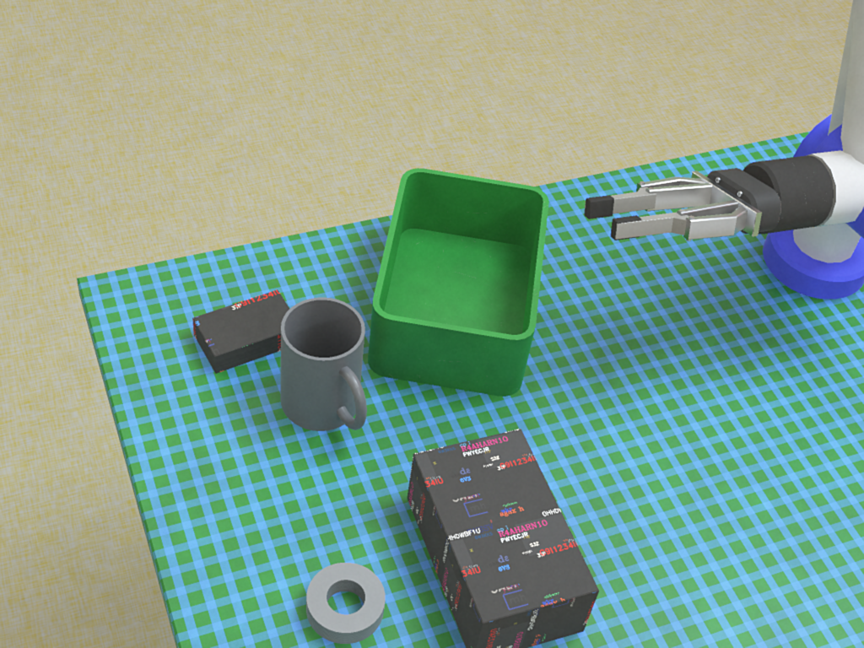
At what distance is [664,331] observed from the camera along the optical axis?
1.278m

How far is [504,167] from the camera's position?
2.421 meters

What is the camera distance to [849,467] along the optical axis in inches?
46.56

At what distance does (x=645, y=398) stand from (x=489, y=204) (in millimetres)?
261

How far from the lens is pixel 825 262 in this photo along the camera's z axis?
4.321ft

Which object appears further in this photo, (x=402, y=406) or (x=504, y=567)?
(x=402, y=406)

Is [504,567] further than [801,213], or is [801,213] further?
[801,213]

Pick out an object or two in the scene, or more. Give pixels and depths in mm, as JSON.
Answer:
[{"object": "mug", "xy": [322, 380], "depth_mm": 1097}, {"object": "box", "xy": [241, 331], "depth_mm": 1189}]

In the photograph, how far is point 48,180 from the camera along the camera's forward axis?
89.73 inches

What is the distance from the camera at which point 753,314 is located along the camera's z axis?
1.306 m

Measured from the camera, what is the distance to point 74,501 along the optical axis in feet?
6.019

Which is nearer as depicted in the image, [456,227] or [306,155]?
[456,227]

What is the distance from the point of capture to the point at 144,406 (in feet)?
3.784

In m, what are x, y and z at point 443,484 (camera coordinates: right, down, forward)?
(0.010, 0.135, 1.042)

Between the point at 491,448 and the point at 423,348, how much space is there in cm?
13.8

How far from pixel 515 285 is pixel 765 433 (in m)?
0.292

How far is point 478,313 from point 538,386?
105 mm

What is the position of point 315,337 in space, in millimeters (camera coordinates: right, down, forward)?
(-109, 12, 1161)
